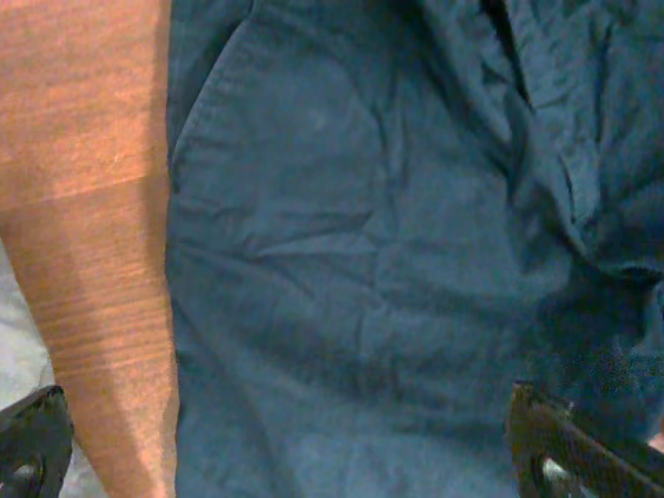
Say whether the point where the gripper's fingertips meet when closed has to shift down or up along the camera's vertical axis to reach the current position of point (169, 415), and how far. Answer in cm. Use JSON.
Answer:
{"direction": "down", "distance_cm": 6.3}

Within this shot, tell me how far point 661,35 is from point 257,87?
0.25 metres

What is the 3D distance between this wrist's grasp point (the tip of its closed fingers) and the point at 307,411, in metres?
0.18

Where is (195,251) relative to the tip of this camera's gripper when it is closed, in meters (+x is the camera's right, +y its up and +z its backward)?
(-0.069, 0.033, -0.159)

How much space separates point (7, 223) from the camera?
0.24 meters

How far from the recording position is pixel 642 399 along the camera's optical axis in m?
0.26

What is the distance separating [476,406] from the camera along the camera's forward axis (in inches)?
10.44

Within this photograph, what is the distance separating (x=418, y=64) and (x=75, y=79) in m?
0.21

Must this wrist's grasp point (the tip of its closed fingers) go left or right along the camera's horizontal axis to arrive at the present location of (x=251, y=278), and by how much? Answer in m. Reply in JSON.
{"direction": "left", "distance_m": 0.038}

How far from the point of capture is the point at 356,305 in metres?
0.27

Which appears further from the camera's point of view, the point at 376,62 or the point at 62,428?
the point at 376,62

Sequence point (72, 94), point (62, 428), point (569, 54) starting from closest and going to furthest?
point (62, 428)
point (72, 94)
point (569, 54)

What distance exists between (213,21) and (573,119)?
0.23 meters

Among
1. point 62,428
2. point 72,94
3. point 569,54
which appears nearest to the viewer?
point 62,428

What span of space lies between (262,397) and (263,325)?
4.1 cm

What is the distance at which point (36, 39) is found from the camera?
9.89 inches

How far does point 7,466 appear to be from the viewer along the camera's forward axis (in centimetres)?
7.0

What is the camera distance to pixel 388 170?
0.28 m

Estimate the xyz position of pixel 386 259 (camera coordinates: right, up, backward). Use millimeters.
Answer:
(32, -6, -274)

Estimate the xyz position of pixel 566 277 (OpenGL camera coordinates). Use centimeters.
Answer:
(13.4, -1.6, -27.1)

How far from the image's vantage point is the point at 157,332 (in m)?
0.25

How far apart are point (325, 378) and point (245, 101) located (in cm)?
17.1

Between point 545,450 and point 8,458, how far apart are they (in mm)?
94

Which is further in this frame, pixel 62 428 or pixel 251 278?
pixel 251 278

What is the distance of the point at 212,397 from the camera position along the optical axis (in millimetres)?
251

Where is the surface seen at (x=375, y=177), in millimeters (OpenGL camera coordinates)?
(25, 43, -275)
